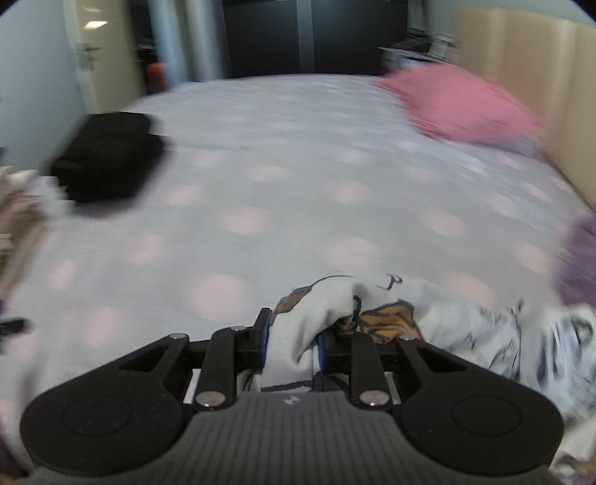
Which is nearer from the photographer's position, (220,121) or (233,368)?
(233,368)

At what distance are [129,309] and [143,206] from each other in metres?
0.253

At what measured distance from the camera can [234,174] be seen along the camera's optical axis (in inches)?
21.98

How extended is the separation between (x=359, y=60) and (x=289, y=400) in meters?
2.522

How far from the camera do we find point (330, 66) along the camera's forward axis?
1.989 meters

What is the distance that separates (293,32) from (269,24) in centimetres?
22.3

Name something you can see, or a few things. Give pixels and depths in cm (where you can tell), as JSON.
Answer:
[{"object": "bed", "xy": [298, 168], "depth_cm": 55.9}, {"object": "bunched white printed garment", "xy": [373, 317]}]

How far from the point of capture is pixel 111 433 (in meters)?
0.039

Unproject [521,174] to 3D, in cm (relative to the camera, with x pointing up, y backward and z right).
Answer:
(20.9, -54.1, 60.3)

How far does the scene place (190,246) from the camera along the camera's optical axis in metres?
0.417

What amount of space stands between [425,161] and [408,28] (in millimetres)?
2030

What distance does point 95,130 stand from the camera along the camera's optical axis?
468 millimetres

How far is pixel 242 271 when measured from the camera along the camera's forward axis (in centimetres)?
37.7

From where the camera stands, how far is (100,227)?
18.54 inches

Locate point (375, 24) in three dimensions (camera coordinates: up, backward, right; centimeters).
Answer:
(184.6, -164.1, 65.7)

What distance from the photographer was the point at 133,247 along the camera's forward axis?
42.2cm

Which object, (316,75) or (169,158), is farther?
(316,75)

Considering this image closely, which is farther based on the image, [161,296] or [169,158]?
[169,158]
